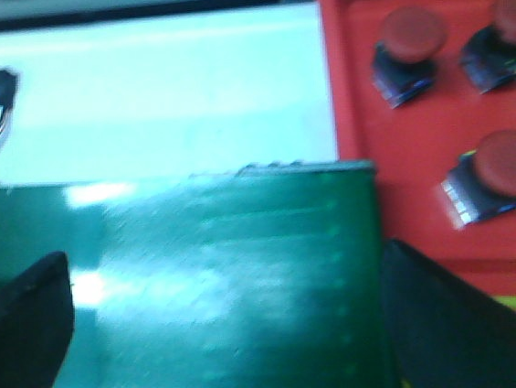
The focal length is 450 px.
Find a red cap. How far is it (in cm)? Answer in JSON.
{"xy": [413, 31], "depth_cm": 27.2}
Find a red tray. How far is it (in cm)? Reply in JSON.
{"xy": [415, 141], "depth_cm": 32.5}
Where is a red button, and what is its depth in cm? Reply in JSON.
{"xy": [504, 10], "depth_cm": 26.7}
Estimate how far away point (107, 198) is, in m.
0.284
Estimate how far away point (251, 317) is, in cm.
24.9
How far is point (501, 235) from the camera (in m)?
0.296
